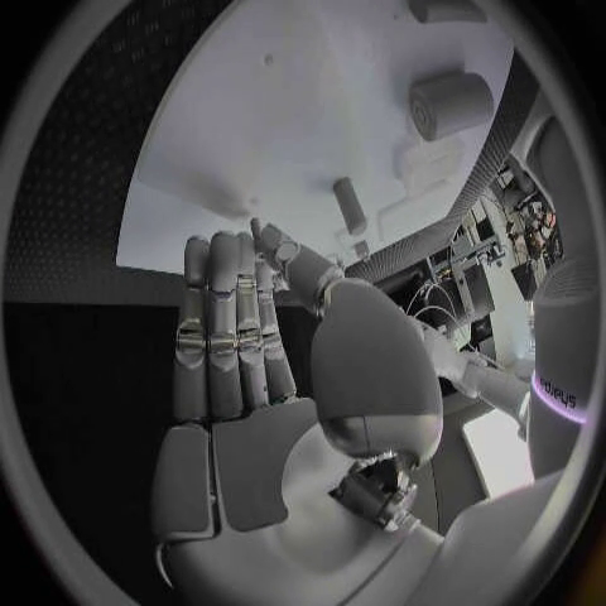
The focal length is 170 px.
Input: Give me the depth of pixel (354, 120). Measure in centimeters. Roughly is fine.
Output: About 9 centimeters.
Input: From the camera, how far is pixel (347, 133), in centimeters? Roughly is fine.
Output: About 9 centimeters.
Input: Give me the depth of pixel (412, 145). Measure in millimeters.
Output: About 108 millimeters.
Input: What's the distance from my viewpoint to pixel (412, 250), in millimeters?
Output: About 449 millimeters.
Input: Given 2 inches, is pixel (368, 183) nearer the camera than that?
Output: No.
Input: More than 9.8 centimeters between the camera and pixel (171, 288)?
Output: Yes.
